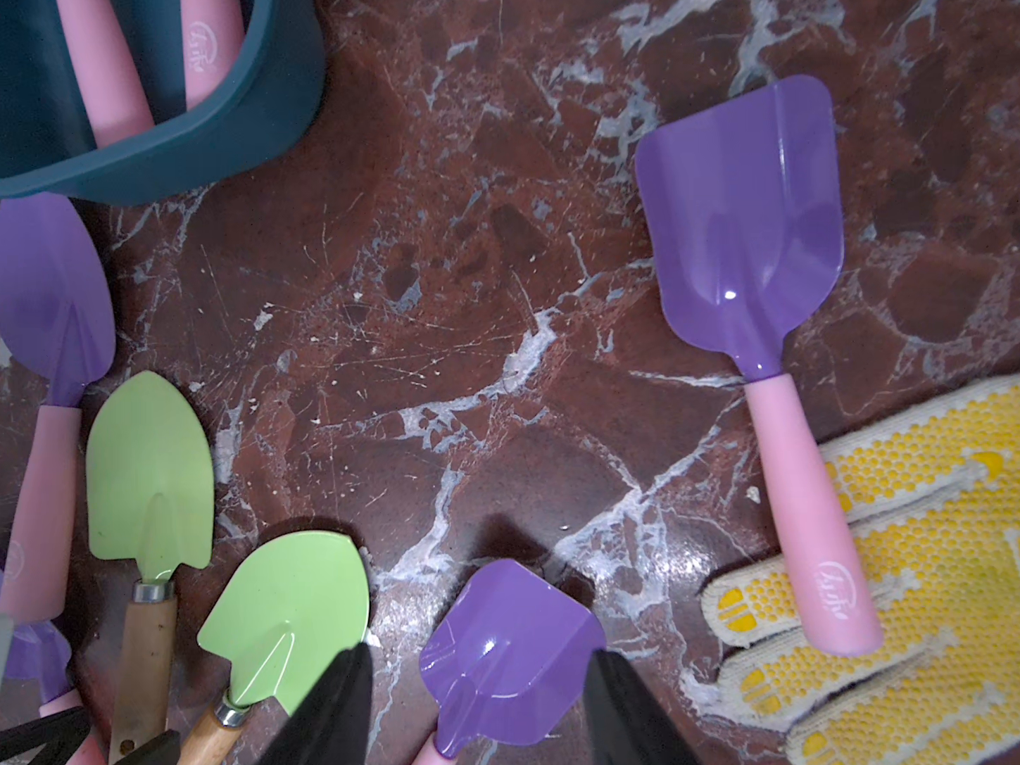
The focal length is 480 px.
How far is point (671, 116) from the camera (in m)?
0.199
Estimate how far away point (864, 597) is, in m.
0.177
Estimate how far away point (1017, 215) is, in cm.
18.4
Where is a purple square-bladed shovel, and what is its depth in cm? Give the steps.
Pixel: (511, 654)
Endpoints: (422, 673), (527, 744)
Size in pixels = √((527 − 422)² + (744 − 673)²) = 127 px
Real size ≈ 6.0 cm
Distance from the camera = focal length × real size / size in pixels = 480 × 6.0 / 127 = 22.7 cm
